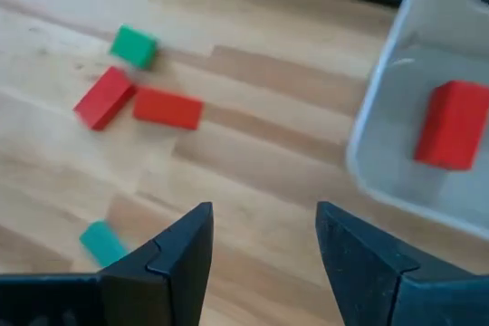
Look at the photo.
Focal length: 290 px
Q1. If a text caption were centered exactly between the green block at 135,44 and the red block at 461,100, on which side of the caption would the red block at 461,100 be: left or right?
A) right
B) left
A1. A)

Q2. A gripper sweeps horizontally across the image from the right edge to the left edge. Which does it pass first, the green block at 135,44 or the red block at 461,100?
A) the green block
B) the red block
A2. B)

